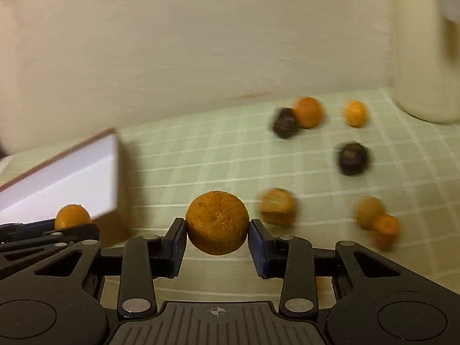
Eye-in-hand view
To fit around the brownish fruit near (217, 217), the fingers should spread 30mm.
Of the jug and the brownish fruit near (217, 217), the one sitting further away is the jug.
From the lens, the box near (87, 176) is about 423mm away.
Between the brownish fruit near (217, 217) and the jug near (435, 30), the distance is 308mm.
